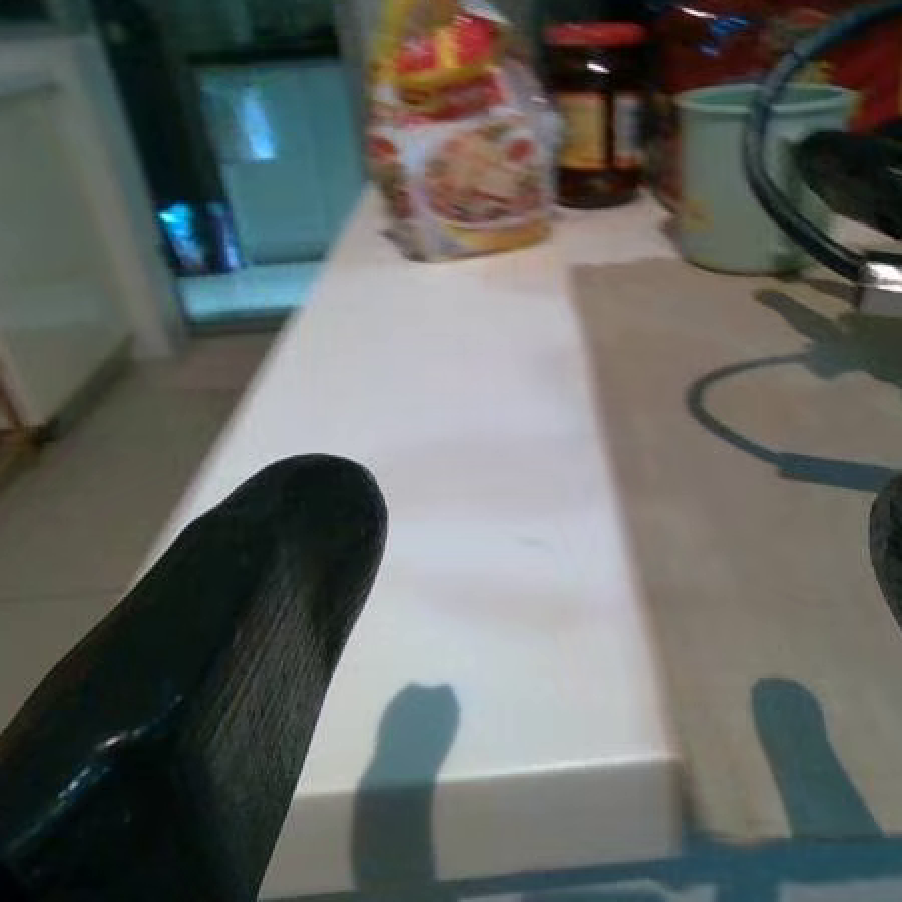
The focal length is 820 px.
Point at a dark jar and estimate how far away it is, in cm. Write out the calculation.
Position in the image: (596, 61)
Edges: (596, 23), (596, 207)
Apparent span = 207 - 23 = 184 px
Actual span: about 10.9 cm
Distance = focal length * actual span / apparent span = 820 * 10.9 / 184 = 48.6 cm
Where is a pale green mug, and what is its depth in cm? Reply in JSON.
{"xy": [728, 235], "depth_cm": 40.1}
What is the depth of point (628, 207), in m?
0.53
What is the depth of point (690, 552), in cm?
22.4
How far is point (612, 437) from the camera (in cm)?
28.1
